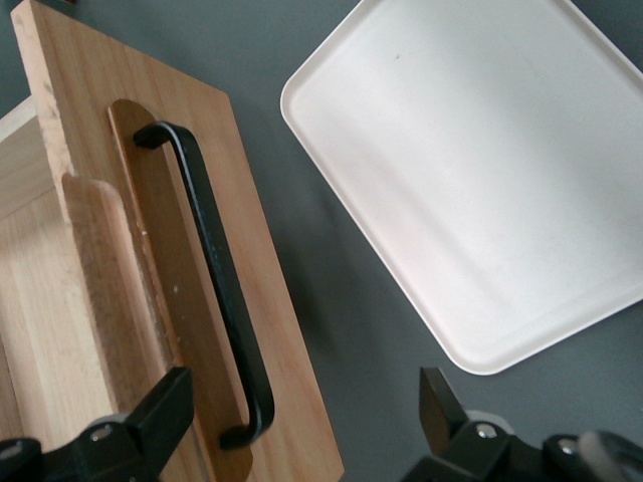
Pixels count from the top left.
Find the real distance, not the image one, between the spot at pixel <87, 282> and the spot at pixel <192, 67>. Round it.
Answer:
about 0.44 m
Let me know the depth of the spot at pixel <119, 444>. Round it.
Answer:
about 0.10 m
For this photo, is the spot at pixel <154, 101> or the spot at pixel <354, 247> closer to the camera?
Answer:
the spot at pixel <154, 101>
Quick one: how much further out is the spot at pixel <192, 67> than the spot at pixel <87, 282>? Round it.
Answer:
about 0.35 m
Can you estimate how far the spot at pixel <119, 444> is from the spot at pixel <154, 101>? Round it.
Answer:
about 0.19 m
I'd like the distance from the camera to the spot at pixel <282, 39>. Round it.
Answer:
about 0.46 m
depth of the spot at pixel <559, 362>
Round it.
Answer:
about 0.35 m
